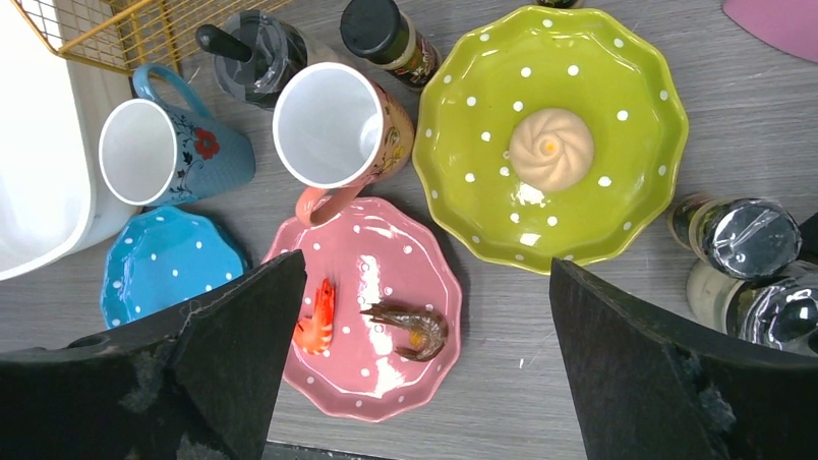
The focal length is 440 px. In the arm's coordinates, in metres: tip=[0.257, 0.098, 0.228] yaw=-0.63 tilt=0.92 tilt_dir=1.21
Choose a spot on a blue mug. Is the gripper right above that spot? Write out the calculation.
Blue mug: at (175, 159)
Where the gripper would land: (518, 236)
Error right in the image ≈ -0.239 m
Error up in the image ≈ 0.058 m
Image right, in the arm's axes = (cos(yaw), sin(yaw)) = (cos(-0.63), sin(-0.63)) = (0.808, -0.589)
Image up, in the arm's axes = (-sin(yaw), cos(yaw)) = (0.589, 0.808)
Move = error right × image right + error up × image up = -0.239 × (0.808, -0.589) + 0.058 × (0.589, 0.808) = (-0.159, 0.188) m
Target = tip + move = (0.257, 0.098) + (-0.159, 0.188) = (0.098, 0.286) m
Distance to move = √((-0.159)² + 0.188²) = 0.246 m
Lined up (within 0.02 m)? 0.246 ≥ 0.02, so no
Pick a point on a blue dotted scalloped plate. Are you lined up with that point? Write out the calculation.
Blue dotted scalloped plate: at (175, 259)
Where the gripper would land: (518, 236)
Error right in the image ≈ -0.353 m
Error up in the image ≈ -0.030 m
Image right, in the arm's axes = (cos(yaw), sin(yaw)) = (cos(-0.63), sin(-0.63)) = (0.808, -0.589)
Image up, in the arm's axes = (-sin(yaw), cos(yaw)) = (0.589, 0.808)
Move = error right × image right + error up × image up = -0.353 × (0.808, -0.589) + (-0.030) × (0.589, 0.808) = (-0.303, 0.184) m
Target = tip + move = (0.257, 0.098) + (-0.303, 0.184) = (-0.046, 0.282) m
Distance to move = √((-0.303)² + 0.184²) = 0.354 m
Lined up (within 0.02 m)? 0.354 ≥ 0.02, so no
